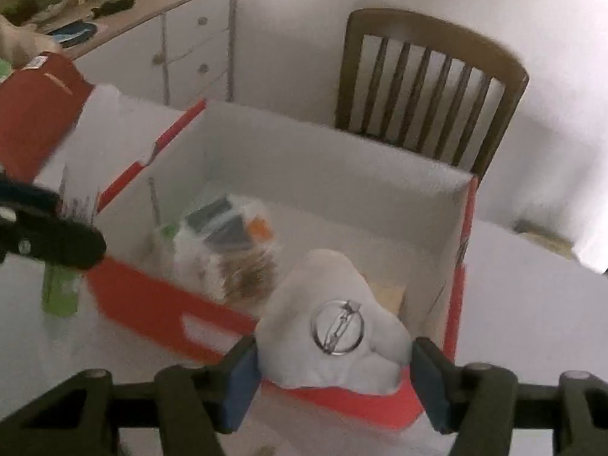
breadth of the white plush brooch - 4.5 cm
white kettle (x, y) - No white kettle in view
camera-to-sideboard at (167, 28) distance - 86.9 cm
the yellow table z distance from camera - Not in view
